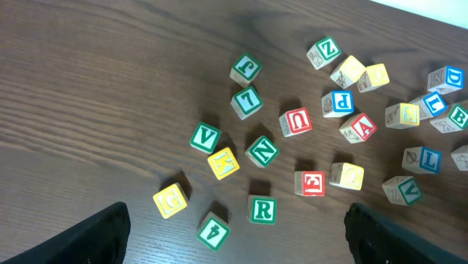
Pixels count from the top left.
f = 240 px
Is the yellow block at [221, 160] more than 2 inches wide, edge to edge?
a) No b) Yes
a) No
Quick check: width of the red-lettered cube at [295, 119]?
a) 2.2 inches b) 1.5 inches c) 3.4 inches
b) 1.5 inches
Width across the green block at [207, 134], please.
a) 1.2 inches b) 0.6 inches
a) 1.2 inches
From this vantage point, how far off is the green block at [207, 134]?
a) 42.8 inches b) 11.5 inches c) 22.2 inches
b) 11.5 inches
